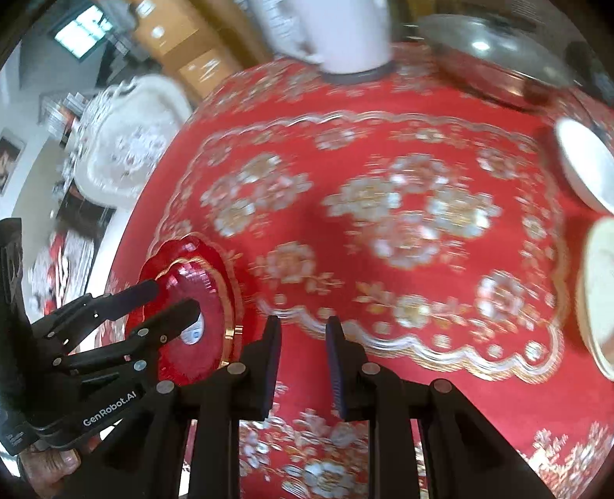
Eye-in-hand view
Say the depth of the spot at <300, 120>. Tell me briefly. 31.5 cm from the camera.
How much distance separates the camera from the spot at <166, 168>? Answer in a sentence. Its depth is about 43.7 cm.
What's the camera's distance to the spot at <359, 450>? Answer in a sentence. The spot at <359, 450> sits about 14.5 cm away.
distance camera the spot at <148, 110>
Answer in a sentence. That's 56.4 cm.
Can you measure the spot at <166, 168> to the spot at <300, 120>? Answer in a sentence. The distance is about 31.9 cm.
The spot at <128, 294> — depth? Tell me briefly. 14.2 cm or so.
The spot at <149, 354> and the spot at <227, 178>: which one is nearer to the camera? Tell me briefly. Going with the spot at <149, 354>.
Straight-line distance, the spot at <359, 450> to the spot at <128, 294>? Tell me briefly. Best guess: 22.5 cm.
